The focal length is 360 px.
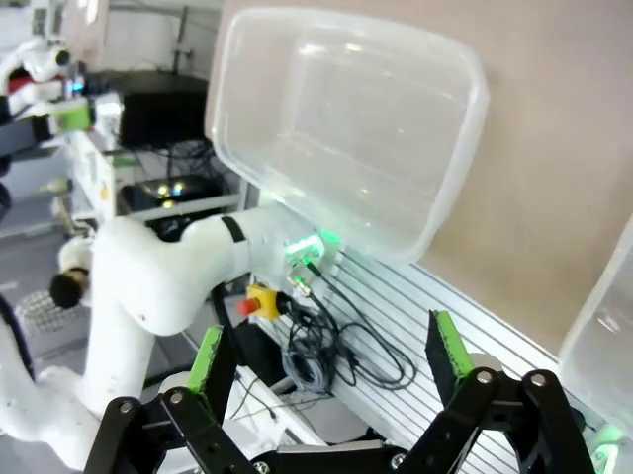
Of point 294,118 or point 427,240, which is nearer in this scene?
point 427,240

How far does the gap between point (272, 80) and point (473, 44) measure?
30.5 centimetres

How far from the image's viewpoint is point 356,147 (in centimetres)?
44.2

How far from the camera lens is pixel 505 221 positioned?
1.104ft

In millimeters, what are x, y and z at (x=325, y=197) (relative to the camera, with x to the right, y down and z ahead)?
(13, -64, 495)

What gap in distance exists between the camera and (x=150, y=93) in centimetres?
134.7

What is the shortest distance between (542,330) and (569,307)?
0.041m

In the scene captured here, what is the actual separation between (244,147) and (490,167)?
326 mm

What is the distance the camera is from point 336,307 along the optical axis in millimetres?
708

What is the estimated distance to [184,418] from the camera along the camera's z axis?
8.6 cm

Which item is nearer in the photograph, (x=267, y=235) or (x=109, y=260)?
(x=109, y=260)

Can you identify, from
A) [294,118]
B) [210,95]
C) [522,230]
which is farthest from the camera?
[210,95]

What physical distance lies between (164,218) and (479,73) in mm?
1973

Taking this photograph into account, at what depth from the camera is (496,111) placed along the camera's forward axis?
31.4 centimetres

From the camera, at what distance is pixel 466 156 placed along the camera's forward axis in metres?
0.273

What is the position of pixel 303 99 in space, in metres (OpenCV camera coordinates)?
(-0.019, -0.204, 0.479)

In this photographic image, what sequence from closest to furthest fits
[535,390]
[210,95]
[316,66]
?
1. [535,390]
2. [316,66]
3. [210,95]

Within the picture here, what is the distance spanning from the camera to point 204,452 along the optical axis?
75 mm

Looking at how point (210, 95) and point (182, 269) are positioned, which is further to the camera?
point (210, 95)

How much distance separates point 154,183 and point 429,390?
2038mm

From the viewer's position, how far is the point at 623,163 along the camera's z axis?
237mm

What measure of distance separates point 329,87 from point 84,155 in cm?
171.3

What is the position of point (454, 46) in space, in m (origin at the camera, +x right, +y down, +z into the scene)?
(0.107, -0.154, 0.237)
